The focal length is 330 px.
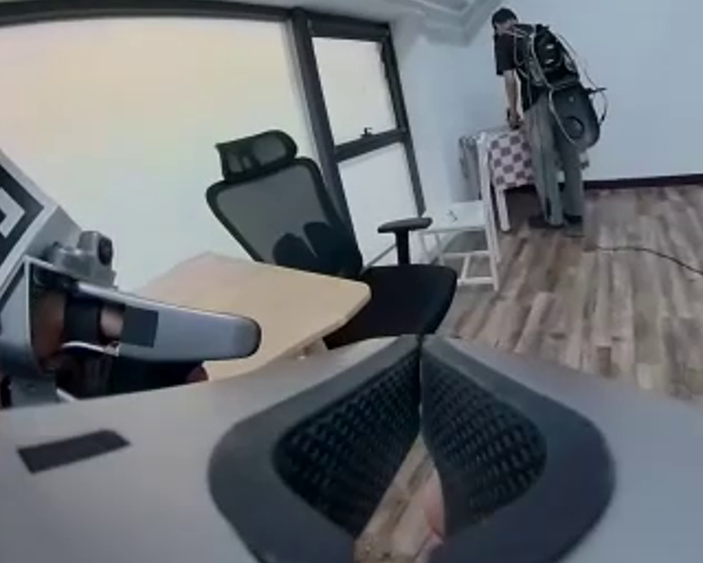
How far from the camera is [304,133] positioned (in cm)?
178.9

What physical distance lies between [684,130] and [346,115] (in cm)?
275.2

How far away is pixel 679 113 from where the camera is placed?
1598mm

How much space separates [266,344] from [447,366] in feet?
1.78

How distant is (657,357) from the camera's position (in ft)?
3.25

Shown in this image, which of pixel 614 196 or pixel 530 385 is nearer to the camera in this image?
pixel 530 385

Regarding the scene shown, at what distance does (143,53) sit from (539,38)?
85.70 inches

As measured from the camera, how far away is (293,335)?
606 millimetres

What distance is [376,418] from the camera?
9.3cm

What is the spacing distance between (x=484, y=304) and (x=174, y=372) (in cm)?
171.9

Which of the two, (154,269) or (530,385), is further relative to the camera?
(154,269)

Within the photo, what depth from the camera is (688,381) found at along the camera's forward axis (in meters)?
0.84

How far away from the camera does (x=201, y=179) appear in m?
1.43

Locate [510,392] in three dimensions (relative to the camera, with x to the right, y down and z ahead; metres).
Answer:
(0.036, 0.028, 0.075)

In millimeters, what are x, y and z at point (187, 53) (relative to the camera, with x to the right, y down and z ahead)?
(-791, -950, 1231)

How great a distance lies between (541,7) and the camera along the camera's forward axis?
186.0cm

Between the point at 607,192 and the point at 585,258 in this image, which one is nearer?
the point at 585,258

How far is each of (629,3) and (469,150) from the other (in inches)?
74.34

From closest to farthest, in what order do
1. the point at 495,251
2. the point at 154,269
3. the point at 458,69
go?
1. the point at 154,269
2. the point at 495,251
3. the point at 458,69

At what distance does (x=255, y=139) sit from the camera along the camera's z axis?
126.9 centimetres

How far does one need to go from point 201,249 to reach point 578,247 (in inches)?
84.40

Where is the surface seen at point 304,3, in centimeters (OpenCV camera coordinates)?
(-33.9, -148.6, 143.5)

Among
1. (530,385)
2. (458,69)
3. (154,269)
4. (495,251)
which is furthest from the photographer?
(458,69)
